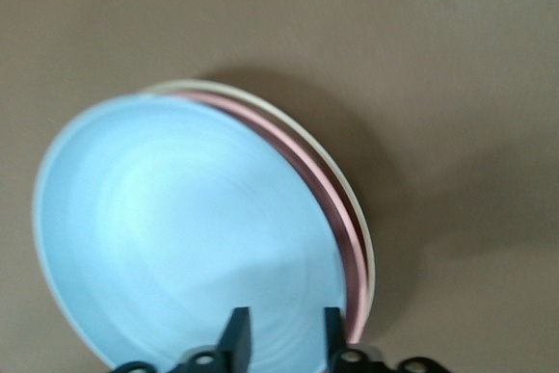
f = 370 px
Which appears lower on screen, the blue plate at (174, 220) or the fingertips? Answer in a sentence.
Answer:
In the picture, the fingertips appear lower than the blue plate at (174, 220).
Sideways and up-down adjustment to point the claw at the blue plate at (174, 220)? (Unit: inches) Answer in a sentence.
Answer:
To center the blue plate at (174, 220) on the tool axis, the gripper moves 2.9 inches left and 1.4 inches up.
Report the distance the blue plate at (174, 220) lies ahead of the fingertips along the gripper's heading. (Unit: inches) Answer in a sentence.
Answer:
The remaining forward travel before the fingers are even with the blue plate at (174, 220) is 2.8 inches.
